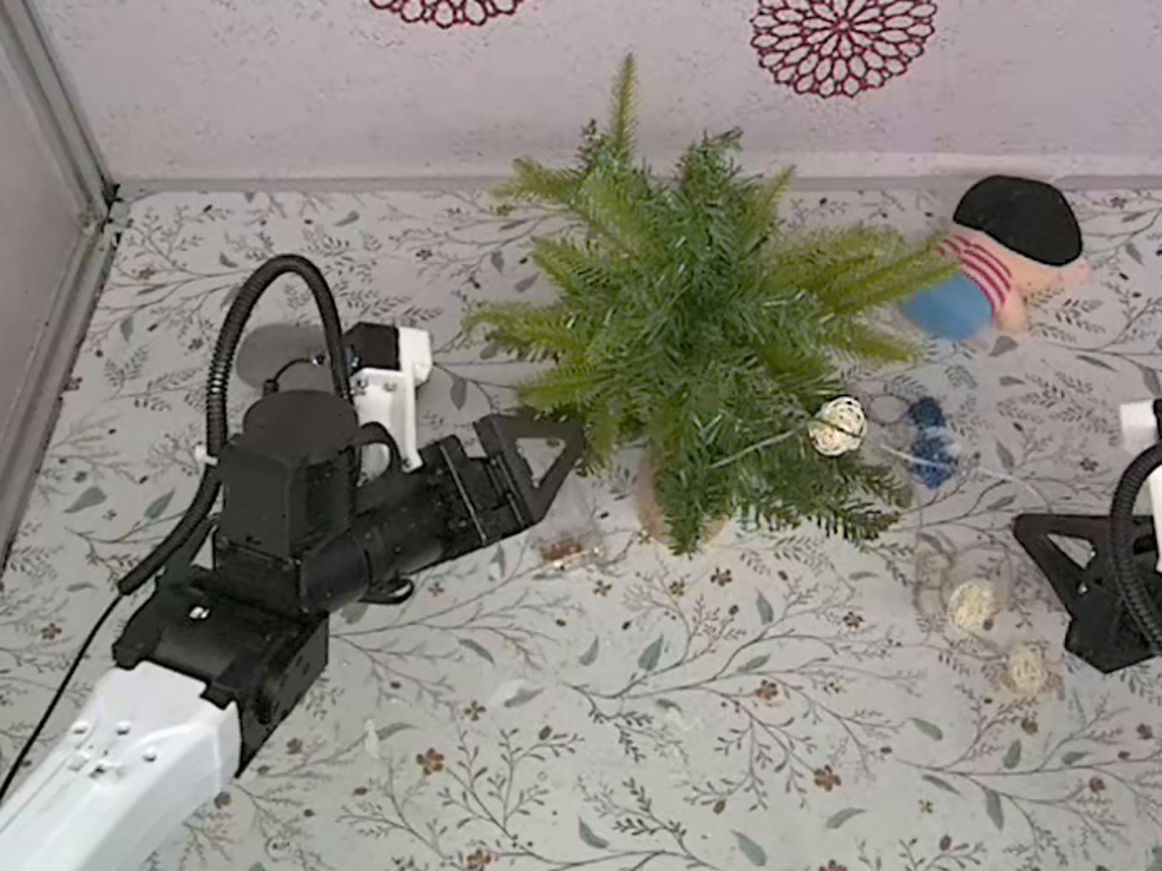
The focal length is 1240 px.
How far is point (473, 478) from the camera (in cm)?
69.5
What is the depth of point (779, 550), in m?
0.98
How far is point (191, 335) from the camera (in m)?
1.13
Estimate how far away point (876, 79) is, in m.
1.20
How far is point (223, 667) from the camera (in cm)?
57.0
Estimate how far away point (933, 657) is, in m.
0.93
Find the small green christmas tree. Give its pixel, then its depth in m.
(694, 326), 0.769 m
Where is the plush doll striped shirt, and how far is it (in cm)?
(1012, 241), 109.1 cm
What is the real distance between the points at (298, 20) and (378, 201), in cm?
19.1
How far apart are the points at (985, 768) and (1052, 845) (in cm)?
6.3
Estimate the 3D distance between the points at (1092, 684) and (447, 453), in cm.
53.6
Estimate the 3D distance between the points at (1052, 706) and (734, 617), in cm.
23.8
